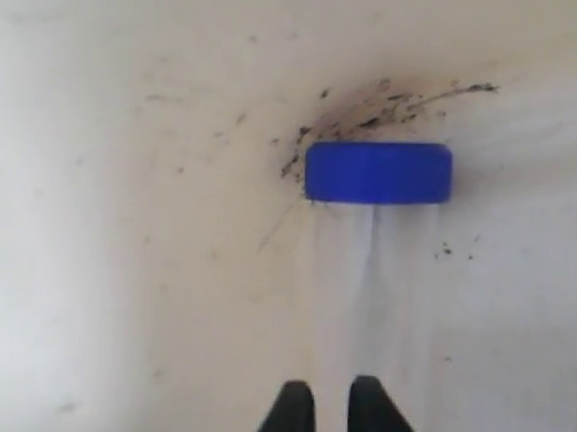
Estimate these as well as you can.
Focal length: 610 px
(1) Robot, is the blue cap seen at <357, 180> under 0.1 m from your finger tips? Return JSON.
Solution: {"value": true}
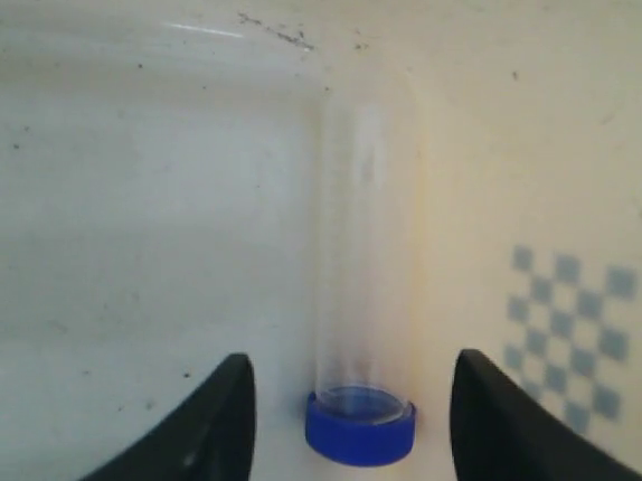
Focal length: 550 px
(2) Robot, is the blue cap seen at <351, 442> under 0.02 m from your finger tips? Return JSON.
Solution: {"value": false}
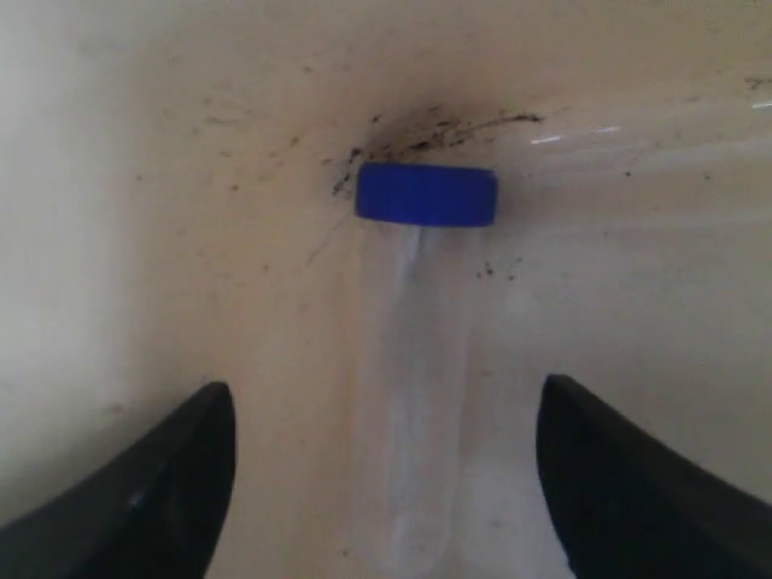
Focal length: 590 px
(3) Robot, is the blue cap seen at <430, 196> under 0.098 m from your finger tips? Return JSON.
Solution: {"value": true}
